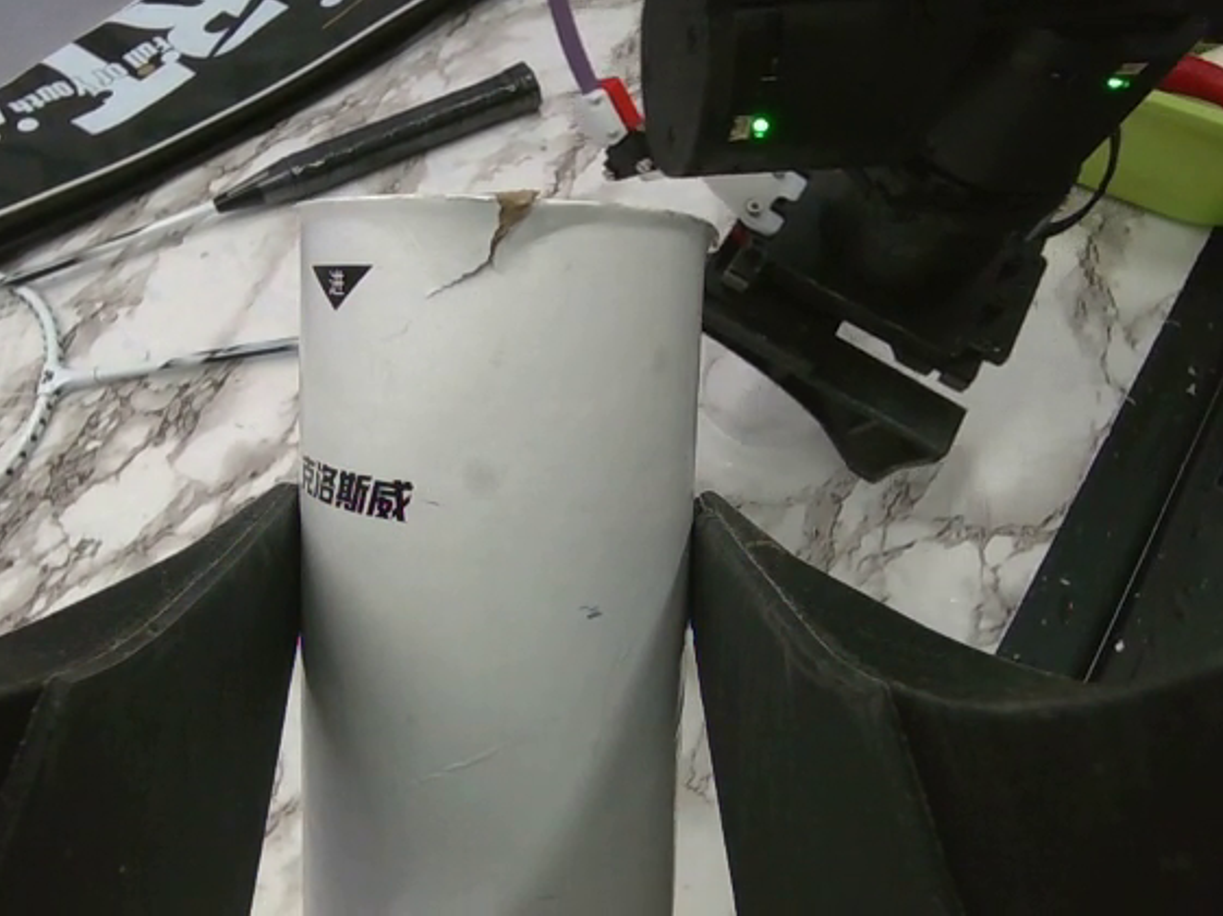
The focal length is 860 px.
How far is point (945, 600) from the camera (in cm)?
36.1
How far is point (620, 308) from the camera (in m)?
0.111
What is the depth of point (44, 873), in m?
0.068
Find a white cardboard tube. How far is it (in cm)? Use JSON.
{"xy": [504, 402], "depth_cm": 10.8}
